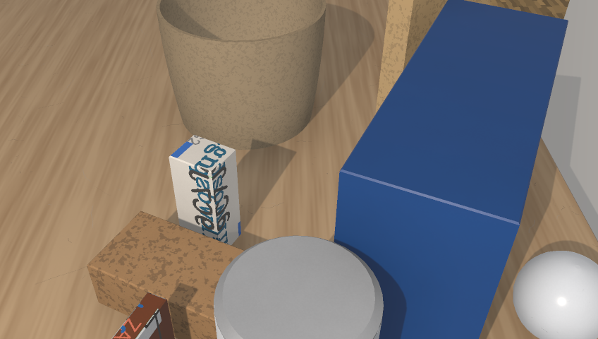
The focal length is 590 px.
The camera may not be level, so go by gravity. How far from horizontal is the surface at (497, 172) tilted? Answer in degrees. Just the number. 0
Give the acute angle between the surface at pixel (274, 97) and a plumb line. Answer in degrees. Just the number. 5
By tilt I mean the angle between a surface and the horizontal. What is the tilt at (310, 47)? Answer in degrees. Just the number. 88
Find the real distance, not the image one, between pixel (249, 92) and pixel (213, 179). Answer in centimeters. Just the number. 11.9
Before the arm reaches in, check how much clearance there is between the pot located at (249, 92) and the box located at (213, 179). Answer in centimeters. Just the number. 7.9
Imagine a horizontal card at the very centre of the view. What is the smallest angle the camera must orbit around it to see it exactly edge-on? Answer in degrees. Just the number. 40
